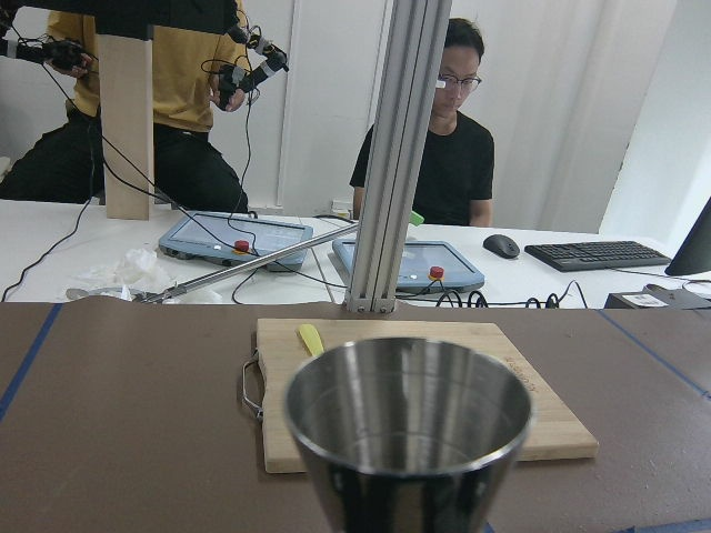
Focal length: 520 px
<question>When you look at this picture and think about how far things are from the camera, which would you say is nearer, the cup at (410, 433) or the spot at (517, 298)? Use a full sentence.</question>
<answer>Out of the cup at (410, 433) and the spot at (517, 298), closest to the camera is the cup at (410, 433).</answer>
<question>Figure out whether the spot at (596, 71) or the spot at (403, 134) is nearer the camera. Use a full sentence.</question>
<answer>Between the spot at (403, 134) and the spot at (596, 71), the lens is nearest to the spot at (403, 134).</answer>
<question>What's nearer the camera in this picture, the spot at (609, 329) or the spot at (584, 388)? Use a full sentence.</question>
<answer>Comparing the spot at (609, 329) with the spot at (584, 388), the nearer to the camera is the spot at (584, 388).</answer>
